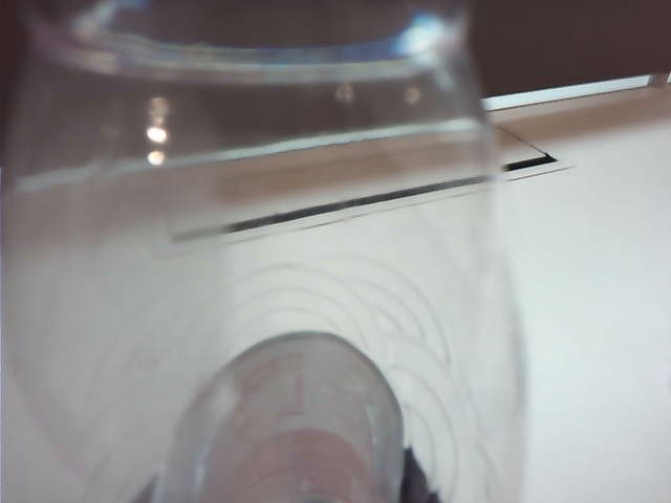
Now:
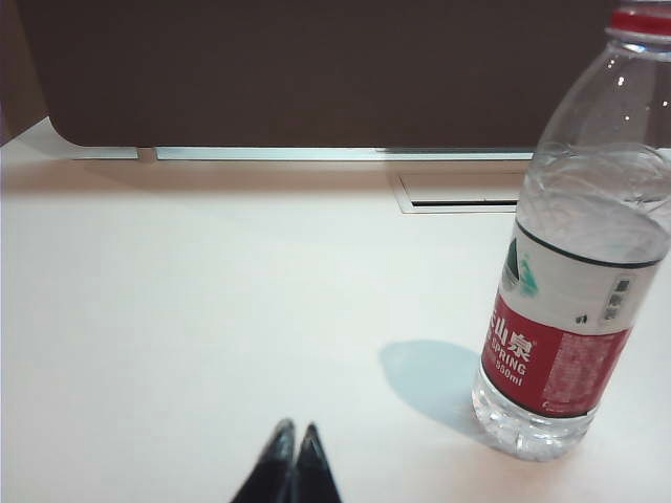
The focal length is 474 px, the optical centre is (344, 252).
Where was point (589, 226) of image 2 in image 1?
out of view
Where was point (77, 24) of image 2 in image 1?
out of view
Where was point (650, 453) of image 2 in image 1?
out of view
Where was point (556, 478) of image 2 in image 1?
out of view
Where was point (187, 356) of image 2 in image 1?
out of view
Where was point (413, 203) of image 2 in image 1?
[173, 236]
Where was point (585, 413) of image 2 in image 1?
out of view
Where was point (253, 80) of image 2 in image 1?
out of view
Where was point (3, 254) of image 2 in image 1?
out of view
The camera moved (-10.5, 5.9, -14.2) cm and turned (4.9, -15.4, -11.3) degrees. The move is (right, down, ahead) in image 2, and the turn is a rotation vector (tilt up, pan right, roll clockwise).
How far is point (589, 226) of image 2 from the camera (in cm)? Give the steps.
Match in image 1: out of view, so can't triangulate
Depth ~ 18.8 cm
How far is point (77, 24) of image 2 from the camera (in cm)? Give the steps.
Match in image 1: out of view, so can't triangulate
Depth ~ 51.0 cm
